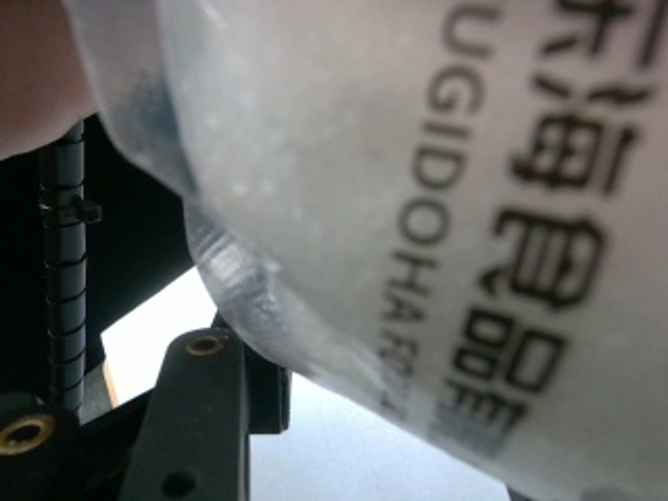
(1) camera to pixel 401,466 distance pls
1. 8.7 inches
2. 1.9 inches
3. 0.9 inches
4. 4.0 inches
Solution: 1
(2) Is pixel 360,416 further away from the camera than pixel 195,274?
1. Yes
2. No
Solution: 2
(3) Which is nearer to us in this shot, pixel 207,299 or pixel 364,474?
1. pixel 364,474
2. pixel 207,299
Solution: 1
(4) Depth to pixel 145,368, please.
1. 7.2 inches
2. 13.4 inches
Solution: 2
